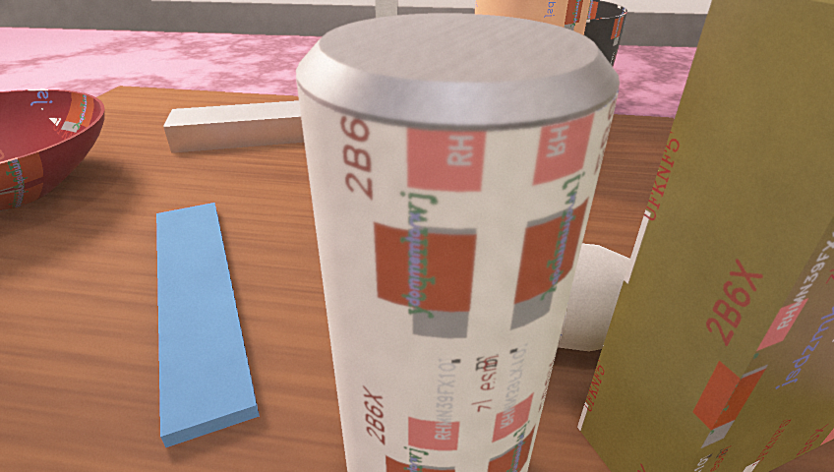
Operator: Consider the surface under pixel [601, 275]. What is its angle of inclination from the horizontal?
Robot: 27°
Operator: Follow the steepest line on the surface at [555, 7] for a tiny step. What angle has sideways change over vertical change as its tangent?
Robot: 0°
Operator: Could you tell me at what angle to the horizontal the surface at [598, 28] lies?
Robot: 90°
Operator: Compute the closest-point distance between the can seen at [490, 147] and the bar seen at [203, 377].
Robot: 4.0cm
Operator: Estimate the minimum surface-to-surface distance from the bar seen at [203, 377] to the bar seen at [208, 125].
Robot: 9.0cm
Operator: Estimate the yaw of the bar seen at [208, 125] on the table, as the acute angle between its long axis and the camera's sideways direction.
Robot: 13°
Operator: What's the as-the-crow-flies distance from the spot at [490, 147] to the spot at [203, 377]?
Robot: 16.1cm
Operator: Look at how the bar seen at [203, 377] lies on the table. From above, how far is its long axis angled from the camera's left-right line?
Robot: 66°
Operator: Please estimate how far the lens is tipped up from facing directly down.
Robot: 55°
